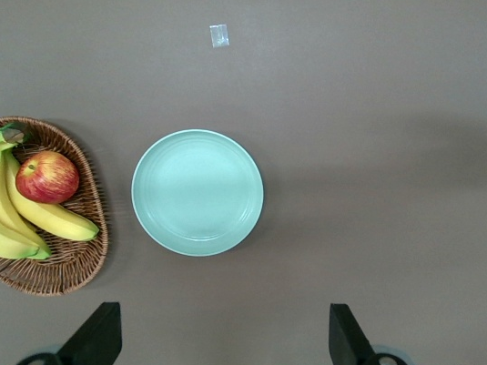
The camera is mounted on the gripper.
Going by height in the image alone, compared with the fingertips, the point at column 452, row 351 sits lower.
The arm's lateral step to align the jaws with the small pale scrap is 3.1 cm to the left.
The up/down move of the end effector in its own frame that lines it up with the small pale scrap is 23.2 cm up.
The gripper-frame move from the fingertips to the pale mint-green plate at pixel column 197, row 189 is 7.0 cm to the left, 0.9 cm up and 39.1 cm forward.
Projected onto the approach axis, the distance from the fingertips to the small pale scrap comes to 37.0 cm.
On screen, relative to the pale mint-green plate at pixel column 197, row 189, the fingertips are lower.
